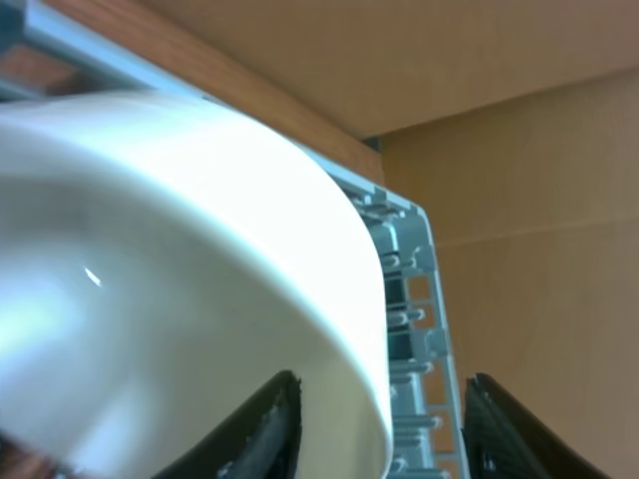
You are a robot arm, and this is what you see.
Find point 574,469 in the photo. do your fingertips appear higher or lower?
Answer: The fingertips are higher in the photo.
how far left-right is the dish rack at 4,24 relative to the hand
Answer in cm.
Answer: From here, 10.9 cm left.
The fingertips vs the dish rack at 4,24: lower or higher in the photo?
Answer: The fingertips are lower in the photo.
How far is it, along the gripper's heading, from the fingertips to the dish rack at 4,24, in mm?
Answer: That'd be 66 mm.
